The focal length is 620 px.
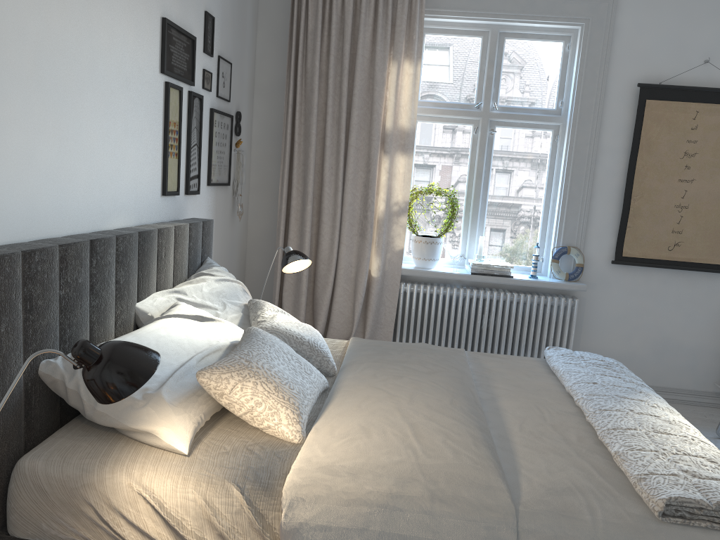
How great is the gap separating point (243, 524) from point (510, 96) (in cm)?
340

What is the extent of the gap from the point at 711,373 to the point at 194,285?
3.43 m

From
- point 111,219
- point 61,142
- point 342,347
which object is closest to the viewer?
point 61,142

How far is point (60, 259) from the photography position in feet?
5.89

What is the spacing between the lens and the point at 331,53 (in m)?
3.83

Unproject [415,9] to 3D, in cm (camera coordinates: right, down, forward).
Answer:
(34, -163, 375)

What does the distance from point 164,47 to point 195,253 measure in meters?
0.90

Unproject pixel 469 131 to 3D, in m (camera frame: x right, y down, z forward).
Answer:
(0.73, -1.00, 4.17)

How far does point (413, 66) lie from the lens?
3795mm

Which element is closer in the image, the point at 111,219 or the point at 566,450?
the point at 566,450

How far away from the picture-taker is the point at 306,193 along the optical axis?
3921 mm

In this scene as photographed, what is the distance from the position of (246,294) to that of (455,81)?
7.22ft

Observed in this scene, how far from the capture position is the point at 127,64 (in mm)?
2413

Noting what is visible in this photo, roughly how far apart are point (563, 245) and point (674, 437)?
2340mm

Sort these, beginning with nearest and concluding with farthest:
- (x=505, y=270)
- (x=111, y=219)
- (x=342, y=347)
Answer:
(x=111, y=219) < (x=342, y=347) < (x=505, y=270)

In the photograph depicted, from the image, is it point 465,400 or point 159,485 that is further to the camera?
point 465,400

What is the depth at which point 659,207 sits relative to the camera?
3.97m

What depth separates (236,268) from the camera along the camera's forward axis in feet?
13.6

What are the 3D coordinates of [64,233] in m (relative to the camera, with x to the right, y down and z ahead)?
(-0.99, -0.16, 2.09)

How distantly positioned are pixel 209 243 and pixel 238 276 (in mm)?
1148

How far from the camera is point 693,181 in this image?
392 cm

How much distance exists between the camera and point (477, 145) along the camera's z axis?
4137 mm

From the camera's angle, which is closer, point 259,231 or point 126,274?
point 126,274
